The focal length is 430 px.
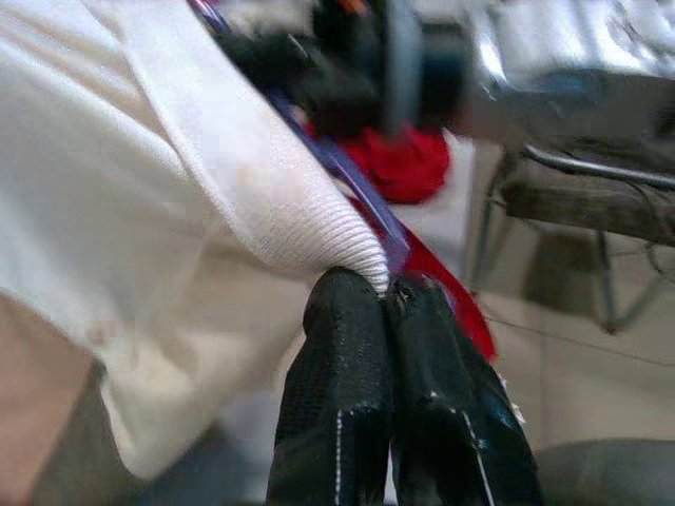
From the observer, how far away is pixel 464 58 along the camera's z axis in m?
0.17

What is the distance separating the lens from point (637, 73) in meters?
0.17

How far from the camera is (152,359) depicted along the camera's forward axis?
7.03 inches

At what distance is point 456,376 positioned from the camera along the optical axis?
62mm

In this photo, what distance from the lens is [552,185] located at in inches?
35.64

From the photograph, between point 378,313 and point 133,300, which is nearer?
point 378,313

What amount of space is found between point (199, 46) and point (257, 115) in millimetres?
36

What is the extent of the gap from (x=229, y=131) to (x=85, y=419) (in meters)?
0.18

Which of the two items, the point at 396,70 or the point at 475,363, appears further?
the point at 396,70

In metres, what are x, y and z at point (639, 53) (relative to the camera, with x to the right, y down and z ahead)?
(0.116, -0.079, 0.168)

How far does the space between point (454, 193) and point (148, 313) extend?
10.24 inches

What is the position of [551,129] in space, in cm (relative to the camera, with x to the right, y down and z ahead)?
(9.4, -5.7, 19.4)

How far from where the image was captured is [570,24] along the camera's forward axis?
0.552 ft

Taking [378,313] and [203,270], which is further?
[203,270]

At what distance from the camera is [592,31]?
0.17 m

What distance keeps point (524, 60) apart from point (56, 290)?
8.83 inches

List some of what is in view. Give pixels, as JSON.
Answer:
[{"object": "hanger", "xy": [364, 200]}]

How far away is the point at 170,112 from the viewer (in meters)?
0.10
